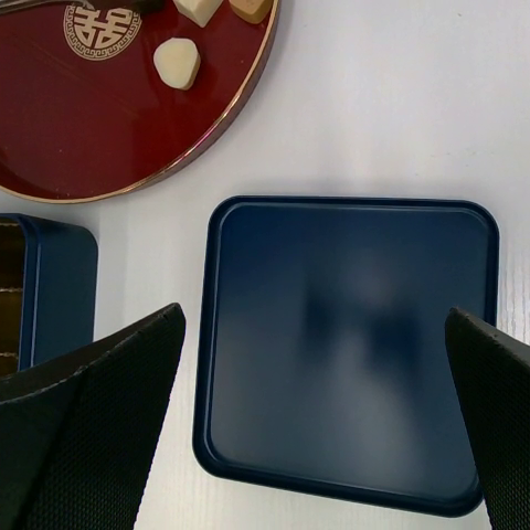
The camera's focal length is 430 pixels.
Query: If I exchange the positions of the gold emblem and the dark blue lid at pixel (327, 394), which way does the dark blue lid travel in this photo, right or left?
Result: left
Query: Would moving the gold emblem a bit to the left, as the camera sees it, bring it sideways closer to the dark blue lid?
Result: no
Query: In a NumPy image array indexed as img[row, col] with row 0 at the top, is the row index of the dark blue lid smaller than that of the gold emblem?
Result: no
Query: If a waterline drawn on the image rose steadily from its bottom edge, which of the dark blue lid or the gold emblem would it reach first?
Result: the dark blue lid
